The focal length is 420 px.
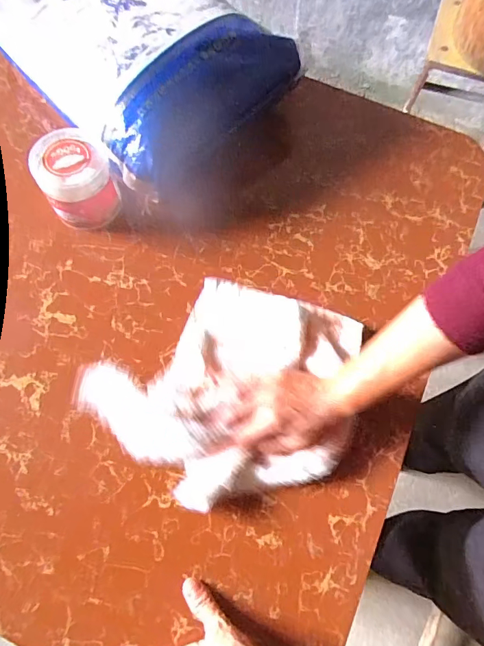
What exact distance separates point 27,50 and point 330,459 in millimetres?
643

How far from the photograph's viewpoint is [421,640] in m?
0.910

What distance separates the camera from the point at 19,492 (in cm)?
43.9

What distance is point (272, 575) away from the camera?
419 millimetres

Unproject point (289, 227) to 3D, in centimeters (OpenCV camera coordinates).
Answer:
(6.3, -12.7, 56.0)

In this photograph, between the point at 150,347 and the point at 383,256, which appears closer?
the point at 150,347

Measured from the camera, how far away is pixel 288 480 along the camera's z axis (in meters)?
0.437

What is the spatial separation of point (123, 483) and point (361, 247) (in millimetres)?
405

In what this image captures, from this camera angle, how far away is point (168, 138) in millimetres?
501

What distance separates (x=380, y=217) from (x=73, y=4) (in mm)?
491

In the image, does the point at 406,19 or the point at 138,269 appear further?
the point at 406,19

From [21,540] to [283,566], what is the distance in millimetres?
265

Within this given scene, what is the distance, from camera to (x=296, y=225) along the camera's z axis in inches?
22.08

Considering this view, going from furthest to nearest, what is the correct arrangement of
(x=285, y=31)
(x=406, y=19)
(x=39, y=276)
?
(x=285, y=31) > (x=406, y=19) > (x=39, y=276)

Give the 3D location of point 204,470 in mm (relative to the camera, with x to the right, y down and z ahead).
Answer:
(-39, 152, 437)

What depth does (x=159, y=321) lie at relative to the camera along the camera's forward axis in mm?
509

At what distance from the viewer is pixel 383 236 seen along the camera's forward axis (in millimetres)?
561

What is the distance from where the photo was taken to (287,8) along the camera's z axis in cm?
124.4

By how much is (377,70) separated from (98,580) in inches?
59.80

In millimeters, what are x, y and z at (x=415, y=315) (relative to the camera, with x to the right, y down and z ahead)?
(155, -7, 377)

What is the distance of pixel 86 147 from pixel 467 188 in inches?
20.13

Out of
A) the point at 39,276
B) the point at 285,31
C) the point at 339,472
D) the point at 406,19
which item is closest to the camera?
the point at 339,472
